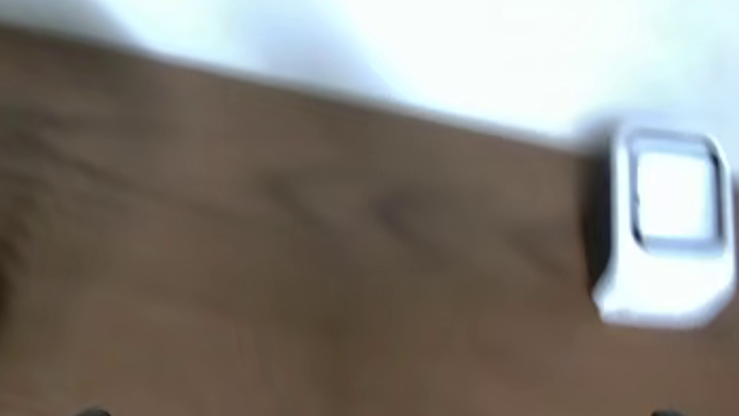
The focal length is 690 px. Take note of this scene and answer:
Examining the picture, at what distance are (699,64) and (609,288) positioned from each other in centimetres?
17.1

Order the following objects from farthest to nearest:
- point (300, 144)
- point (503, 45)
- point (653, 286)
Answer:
point (300, 144)
point (503, 45)
point (653, 286)

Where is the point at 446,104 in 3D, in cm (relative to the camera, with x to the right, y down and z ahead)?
(6.2, -8.4, 55.8)

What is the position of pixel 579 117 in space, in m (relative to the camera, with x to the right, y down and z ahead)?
(0.167, -0.072, 0.545)

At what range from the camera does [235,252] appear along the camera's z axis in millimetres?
494

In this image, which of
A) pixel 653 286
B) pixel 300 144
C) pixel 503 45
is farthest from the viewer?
pixel 300 144

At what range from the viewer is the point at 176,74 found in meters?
0.568

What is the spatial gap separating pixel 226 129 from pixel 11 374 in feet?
0.765

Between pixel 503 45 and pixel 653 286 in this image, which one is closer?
pixel 653 286

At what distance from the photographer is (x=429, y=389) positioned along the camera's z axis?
0.463 m

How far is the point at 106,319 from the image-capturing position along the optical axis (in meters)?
0.455

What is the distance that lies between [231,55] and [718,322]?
0.436 m

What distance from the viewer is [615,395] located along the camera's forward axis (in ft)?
1.576

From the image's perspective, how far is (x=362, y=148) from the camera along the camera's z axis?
557 millimetres

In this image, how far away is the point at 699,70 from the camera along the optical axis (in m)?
0.485

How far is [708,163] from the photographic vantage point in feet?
1.600

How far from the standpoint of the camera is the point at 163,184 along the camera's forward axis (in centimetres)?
51.4

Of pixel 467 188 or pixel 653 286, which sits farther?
pixel 467 188

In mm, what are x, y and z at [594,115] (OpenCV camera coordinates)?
(178, -73, 542)

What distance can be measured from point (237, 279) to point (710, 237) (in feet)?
1.088

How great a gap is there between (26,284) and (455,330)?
295mm

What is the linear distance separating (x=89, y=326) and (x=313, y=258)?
0.157m
